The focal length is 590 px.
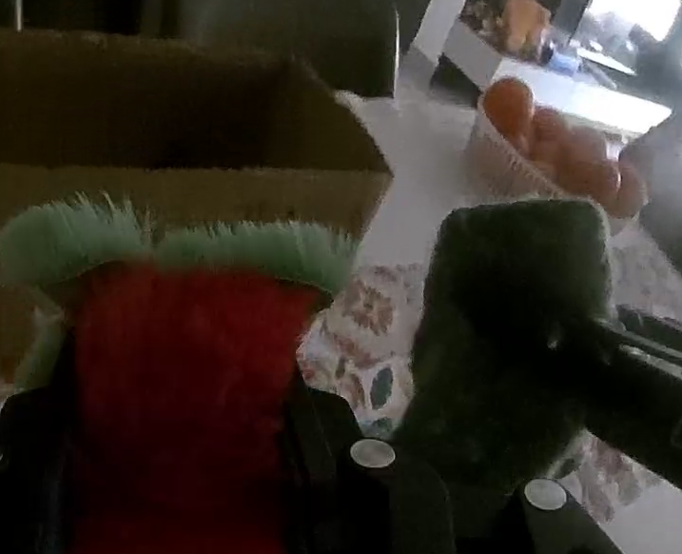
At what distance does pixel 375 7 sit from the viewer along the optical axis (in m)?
0.796

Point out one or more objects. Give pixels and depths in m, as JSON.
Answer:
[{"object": "mint-green fringe", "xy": [262, 251], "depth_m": 0.111}]

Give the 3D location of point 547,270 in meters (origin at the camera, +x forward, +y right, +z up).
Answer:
(0.157, 0.058, 0.000)

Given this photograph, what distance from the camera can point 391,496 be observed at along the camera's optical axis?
0.246 ft

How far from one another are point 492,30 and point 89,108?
102.97 inches

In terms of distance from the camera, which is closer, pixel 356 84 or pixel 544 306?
pixel 544 306

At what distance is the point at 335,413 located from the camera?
9.6 cm

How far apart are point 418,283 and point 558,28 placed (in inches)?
121.22

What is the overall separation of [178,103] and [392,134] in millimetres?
379

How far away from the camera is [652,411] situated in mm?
97

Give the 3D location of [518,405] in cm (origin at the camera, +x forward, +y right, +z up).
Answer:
(14.8, 4.8, -3.4)

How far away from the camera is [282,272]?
0.366 feet

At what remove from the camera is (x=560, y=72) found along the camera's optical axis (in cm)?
275.7

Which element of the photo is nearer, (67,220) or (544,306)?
(67,220)

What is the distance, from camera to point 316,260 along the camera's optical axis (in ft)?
0.376

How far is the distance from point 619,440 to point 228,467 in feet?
0.242

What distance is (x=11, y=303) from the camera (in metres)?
0.275
